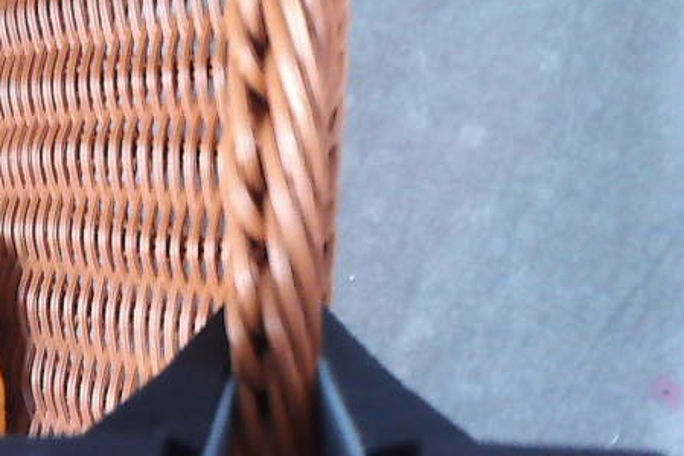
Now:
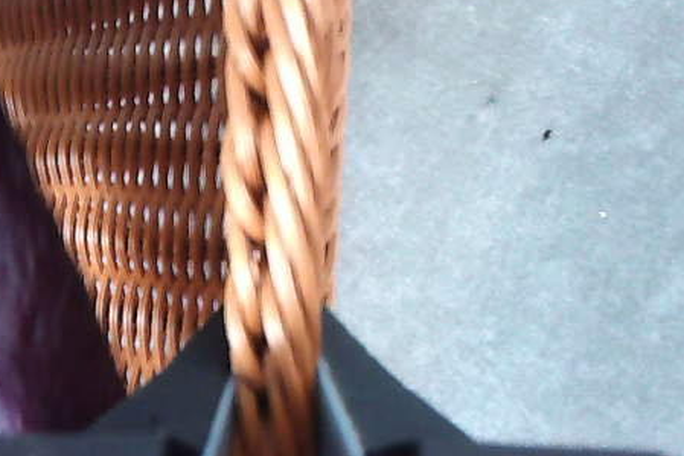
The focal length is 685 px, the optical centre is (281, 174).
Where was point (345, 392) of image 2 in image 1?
on the gripper
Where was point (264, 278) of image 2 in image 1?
moved
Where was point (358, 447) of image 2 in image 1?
on the gripper
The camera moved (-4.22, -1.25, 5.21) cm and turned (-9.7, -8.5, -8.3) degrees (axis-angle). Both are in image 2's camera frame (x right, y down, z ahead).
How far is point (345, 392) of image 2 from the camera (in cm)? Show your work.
In image 1: it moves with the camera, so can't triangulate
Estimated depth ~ 9.1 cm
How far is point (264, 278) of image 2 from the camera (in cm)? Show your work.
In image 1: it moved, so can't triangulate
Estimated depth ~ 9.7 cm
